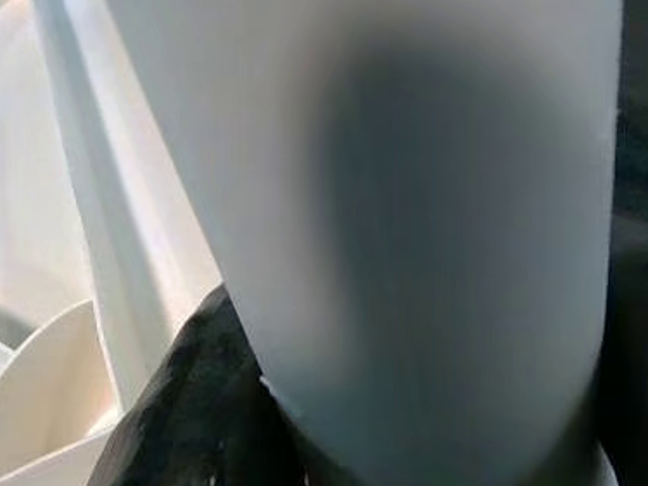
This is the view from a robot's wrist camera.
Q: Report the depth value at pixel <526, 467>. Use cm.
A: 6.6 cm.
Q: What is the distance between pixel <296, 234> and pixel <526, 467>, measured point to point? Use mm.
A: 33 mm.
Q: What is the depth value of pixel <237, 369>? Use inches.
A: 2.6 in.
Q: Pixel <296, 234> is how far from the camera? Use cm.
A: 5.3 cm.
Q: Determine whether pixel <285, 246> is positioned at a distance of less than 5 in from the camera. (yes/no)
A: Yes.
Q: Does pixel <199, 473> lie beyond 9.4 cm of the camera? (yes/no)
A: No.
